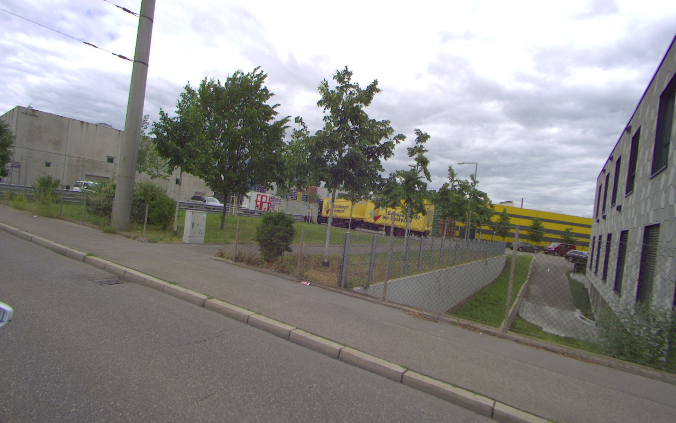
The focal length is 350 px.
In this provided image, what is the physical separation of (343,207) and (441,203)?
25.9 metres

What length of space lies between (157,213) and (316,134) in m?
9.33

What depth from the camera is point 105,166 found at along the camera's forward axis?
38044 millimetres

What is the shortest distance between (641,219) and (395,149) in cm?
879

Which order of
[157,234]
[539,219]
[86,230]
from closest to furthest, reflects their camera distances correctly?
[86,230]
[157,234]
[539,219]

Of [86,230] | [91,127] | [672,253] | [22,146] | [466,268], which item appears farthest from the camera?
[91,127]

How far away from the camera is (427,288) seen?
37.7 feet

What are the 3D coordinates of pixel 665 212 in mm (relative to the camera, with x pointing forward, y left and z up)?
(8650, -8117, 196)

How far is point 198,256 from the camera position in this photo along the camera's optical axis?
9136 mm

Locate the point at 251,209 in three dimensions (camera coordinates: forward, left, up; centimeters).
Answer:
(4293, 1089, 132)

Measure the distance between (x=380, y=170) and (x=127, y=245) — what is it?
7254mm

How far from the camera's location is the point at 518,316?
64.1 feet

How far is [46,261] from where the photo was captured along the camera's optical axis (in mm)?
6991

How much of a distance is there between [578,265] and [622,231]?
21.5 meters

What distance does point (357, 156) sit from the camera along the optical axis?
8.40m

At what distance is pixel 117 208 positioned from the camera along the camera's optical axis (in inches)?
505

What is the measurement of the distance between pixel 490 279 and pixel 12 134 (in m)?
39.1

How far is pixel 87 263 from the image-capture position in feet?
23.8

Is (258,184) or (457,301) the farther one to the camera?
(258,184)

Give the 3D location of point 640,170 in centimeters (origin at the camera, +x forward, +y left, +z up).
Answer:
(1231, -1068, 172)

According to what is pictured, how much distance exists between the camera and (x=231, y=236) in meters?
15.5

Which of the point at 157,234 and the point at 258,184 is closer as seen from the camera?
the point at 157,234

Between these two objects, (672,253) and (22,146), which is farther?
(22,146)
